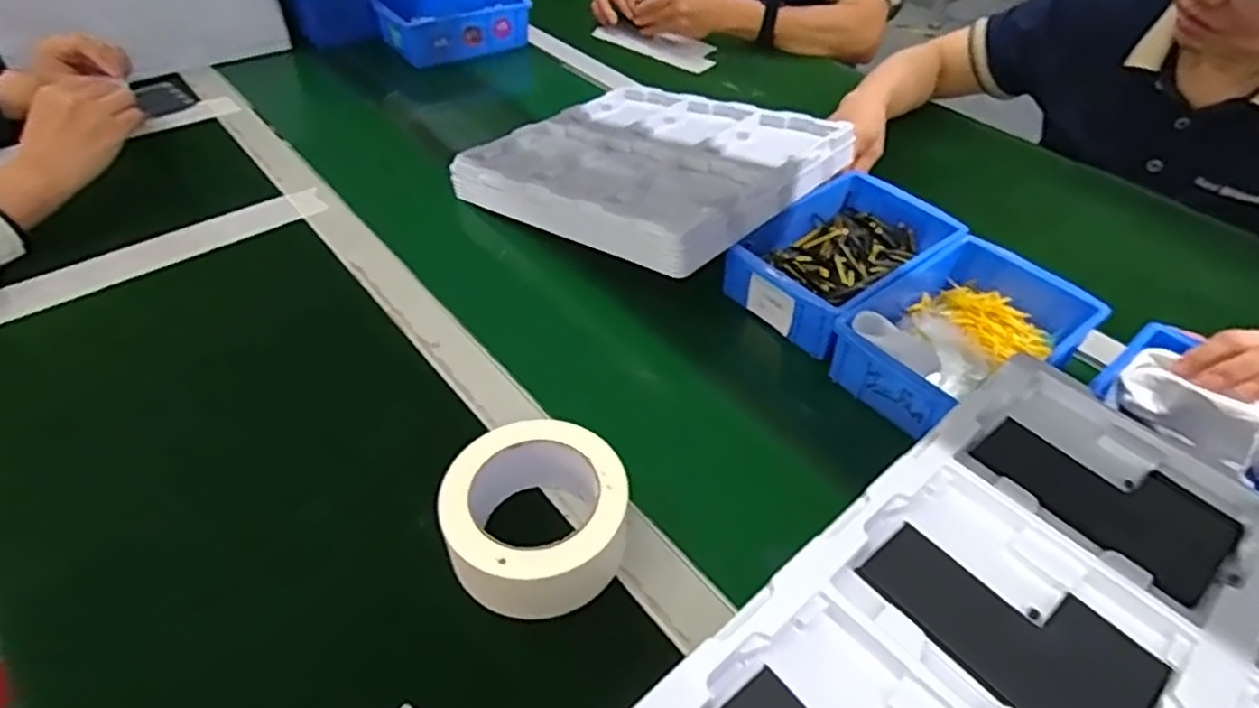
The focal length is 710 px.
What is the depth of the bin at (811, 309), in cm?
63.6
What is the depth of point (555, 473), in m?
0.411
